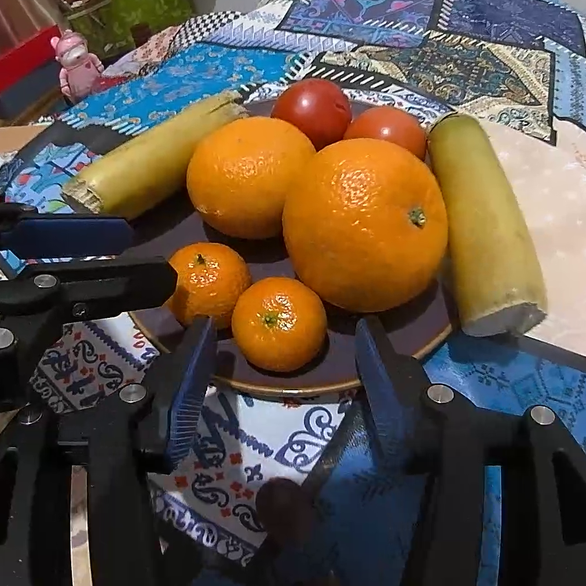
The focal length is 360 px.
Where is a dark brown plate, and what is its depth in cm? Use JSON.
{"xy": [417, 326], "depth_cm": 13.5}
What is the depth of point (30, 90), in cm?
77.3
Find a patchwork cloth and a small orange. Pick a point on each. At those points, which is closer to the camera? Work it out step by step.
Patchwork cloth: pixel (439, 50), depth ≈ 35.7 cm
Small orange: pixel (279, 319), depth ≈ 12.0 cm
Compare the depths: 12.0 < 35.7
Closer to the camera: small orange
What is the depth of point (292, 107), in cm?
18.7
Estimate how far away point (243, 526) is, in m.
0.099
